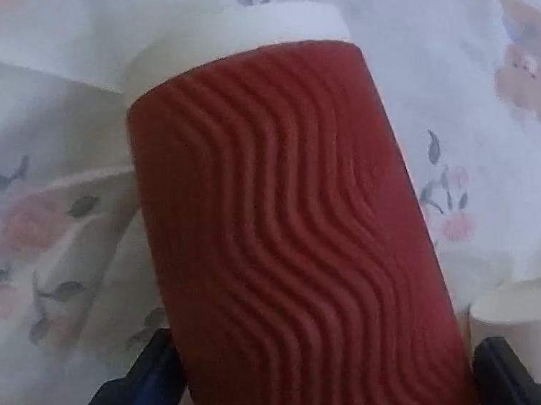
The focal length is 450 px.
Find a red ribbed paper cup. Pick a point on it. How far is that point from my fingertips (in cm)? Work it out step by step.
Where the fingertips would meet: at (328, 340), depth: about 13.1 cm
Red ribbed paper cup: at (306, 281), depth: about 8.0 cm
Ahead = object depth - fingertip depth = 8.0 - 13.1 = -5.1 cm
Right of the fingertips: about -0.4 cm
Down from the fingertips: about -2.5 cm
Distance = sqrt(ahead^2 + right^2 + down^2) = sqrt((-5.1)^2 + (-0.4)^2 + (-2.5)^2) = 5.7 cm
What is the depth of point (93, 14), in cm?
10.1
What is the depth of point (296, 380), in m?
0.08
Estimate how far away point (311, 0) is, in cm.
14.0
